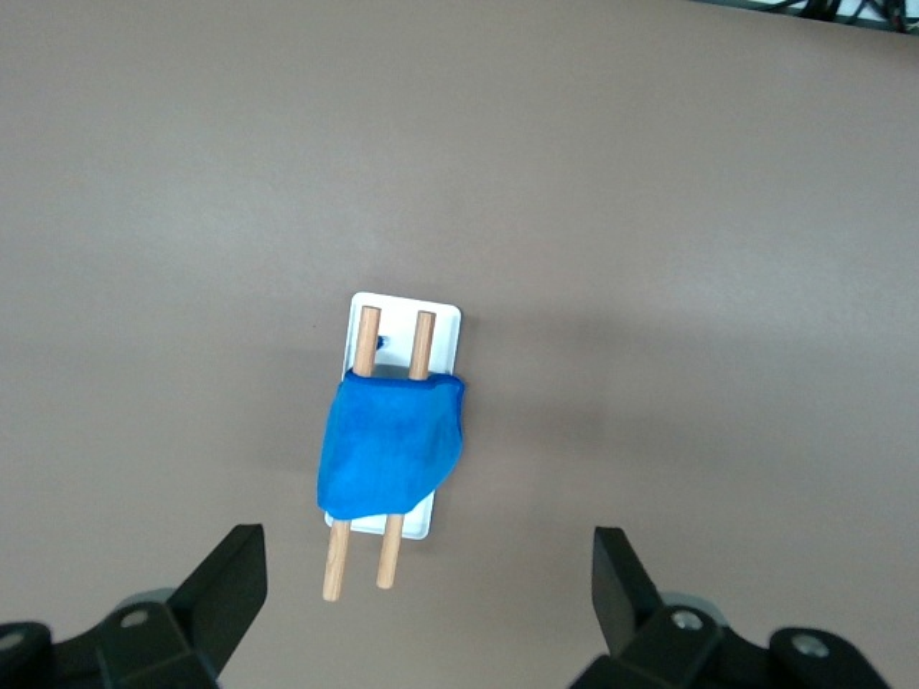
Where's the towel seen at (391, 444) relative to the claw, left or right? left
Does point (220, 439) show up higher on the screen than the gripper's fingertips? yes
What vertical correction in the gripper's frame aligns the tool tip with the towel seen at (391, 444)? 3.5 centimeters down
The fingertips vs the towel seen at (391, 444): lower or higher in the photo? lower
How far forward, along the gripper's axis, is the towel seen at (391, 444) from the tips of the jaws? 27.0 centimeters
